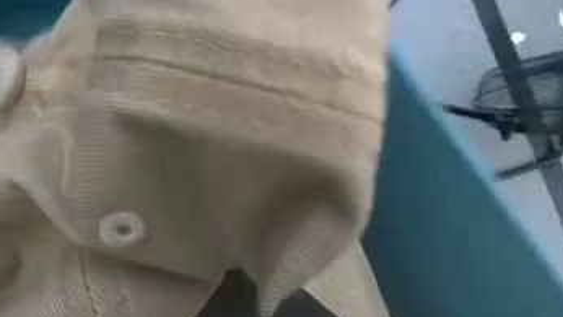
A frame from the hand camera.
### Find the depth of point <270, 70>. A rough figure will do. Write numbers in words.
Eleven centimetres

### Length of the straight line joining point <456, 23> and point <209, 75>? A rough figure will do. Write numbers in words.
One hundred forty-two centimetres

### Report the depth value at point <259, 51>. A rough figure will do. Write numbers in words.
Eleven centimetres

### From point <259, 51>, how far is point <513, 31>? A rough figure will do. Write numbers in words.
One hundred fifty-one centimetres

### Say the depth of point <209, 75>. A rough figure will do. Write numbers in words.
Ten centimetres

### Report the depth value at point <456, 23>. A rough figure will do. Write numbers in words.
One hundred forty-one centimetres

### In terms of distance from the camera, does point <257, 65> exceed point <513, 31>?
No

